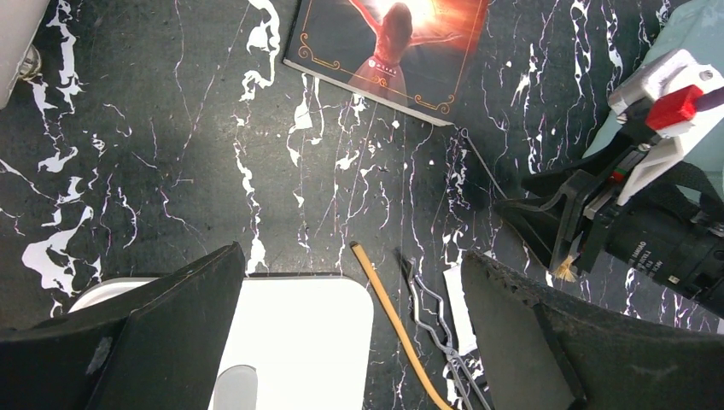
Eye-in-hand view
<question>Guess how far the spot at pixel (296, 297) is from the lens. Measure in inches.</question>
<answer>11 inches</answer>
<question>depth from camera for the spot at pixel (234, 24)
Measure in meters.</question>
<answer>0.25 meters</answer>
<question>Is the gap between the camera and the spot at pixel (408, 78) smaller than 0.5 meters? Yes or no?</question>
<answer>yes</answer>
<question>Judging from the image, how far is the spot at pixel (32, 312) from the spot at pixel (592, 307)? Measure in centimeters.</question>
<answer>30 centimeters</answer>
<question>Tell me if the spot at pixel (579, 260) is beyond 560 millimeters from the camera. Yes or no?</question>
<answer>no</answer>
